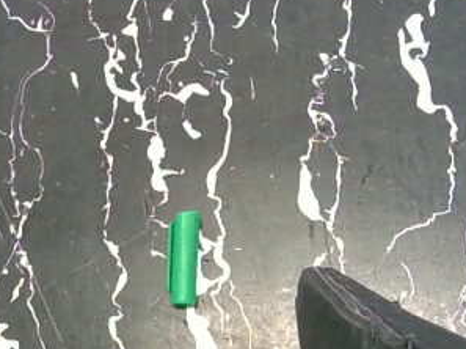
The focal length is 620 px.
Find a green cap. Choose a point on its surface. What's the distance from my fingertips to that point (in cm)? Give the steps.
Where the fingertips would meet: at (124, 278), depth ≈ 14.9 cm
Green cap: at (182, 241), depth ≈ 27.3 cm
Forward = object depth − fingertip depth = 27.3 − 14.9 = 12.4 cm
Right of the fingertips ≈ 1.9 cm
Down from the fingertips ≈ -0.2 cm
Distance = √(forward² + right² + down²) = √(12.4² + 1.9² + (-0.2)²) = 12.5 cm
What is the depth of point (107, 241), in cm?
29.0
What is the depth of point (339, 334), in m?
0.116
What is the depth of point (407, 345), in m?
0.092
